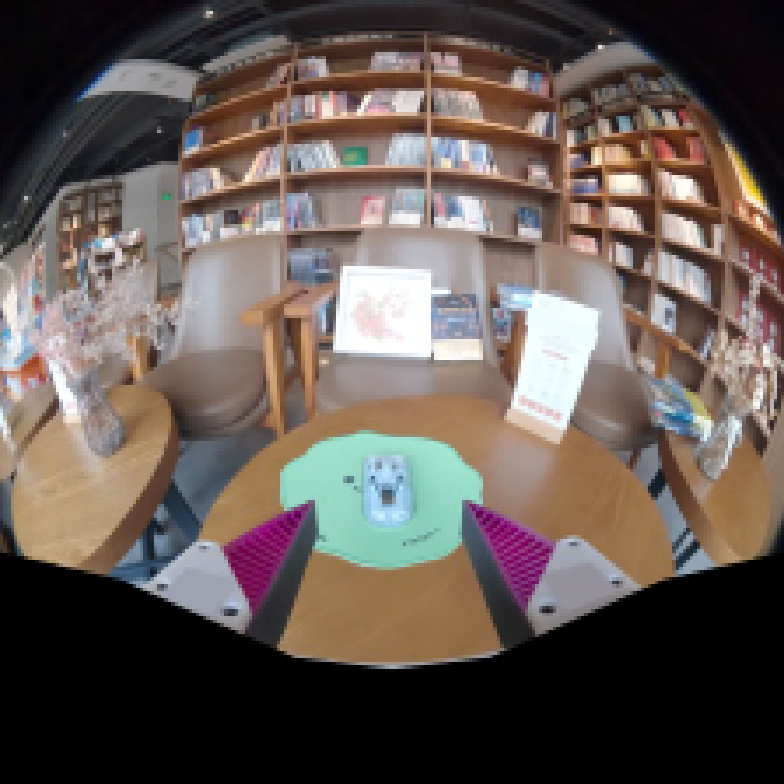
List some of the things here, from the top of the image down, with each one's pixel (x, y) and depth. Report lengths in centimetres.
green book: [351, 155]; 153.8 cm
brown leather chair: [456, 260]; 96.4 cm
white framed picture: [379, 309]; 94.7 cm
white desk calendar: [561, 337]; 39.1 cm
brown leather chair: [218, 376]; 81.7 cm
brown leather chair: [610, 411]; 68.9 cm
green mouse pad: [327, 474]; 38.1 cm
white desk calendar: [575, 582]; 6.9 cm
white desk calendar: [201, 582]; 6.9 cm
round wooden side table: [435, 610]; 22.7 cm

